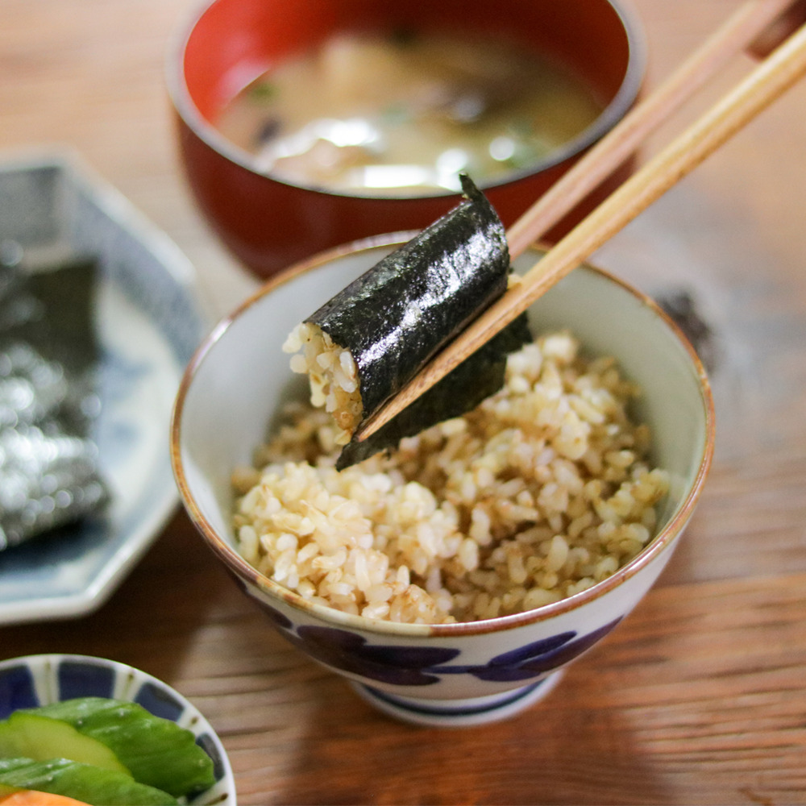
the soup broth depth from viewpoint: 38 centimetres
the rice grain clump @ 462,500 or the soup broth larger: The soup broth
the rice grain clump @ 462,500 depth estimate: 27 centimetres
